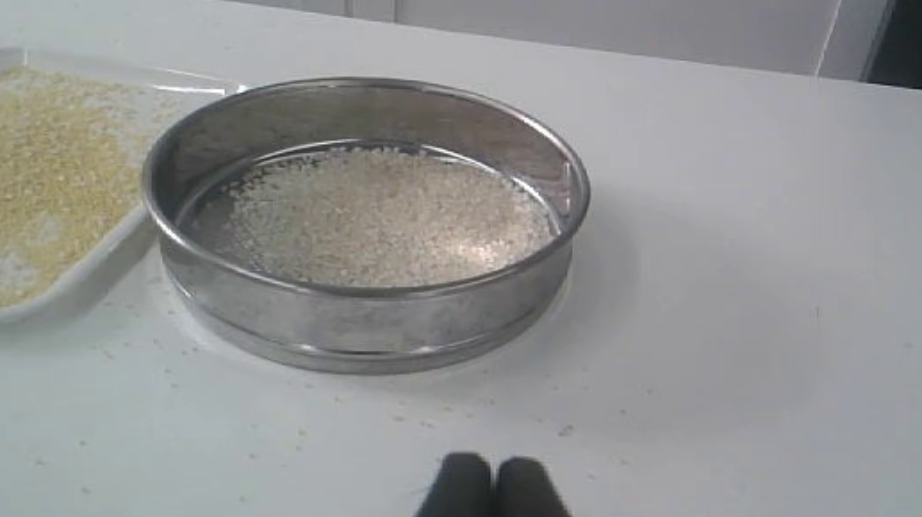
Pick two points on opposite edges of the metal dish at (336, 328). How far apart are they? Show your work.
True size ≈ 18.0 cm
Opposite edges: (157, 225), (578, 225)
Apparent size = 578 − 157 = 421 px
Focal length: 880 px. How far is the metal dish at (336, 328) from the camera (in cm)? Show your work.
Depth = focal length × true size / apparent size = 880 × 18.0 / 421 = 37.6 cm
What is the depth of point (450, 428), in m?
0.351
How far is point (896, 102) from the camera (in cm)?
65.4
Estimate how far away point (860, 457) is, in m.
0.358
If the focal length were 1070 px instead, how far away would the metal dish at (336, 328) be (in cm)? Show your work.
Depth = focal length × true size / apparent size = 1070 × 18.0 / 421 = 45.7 cm
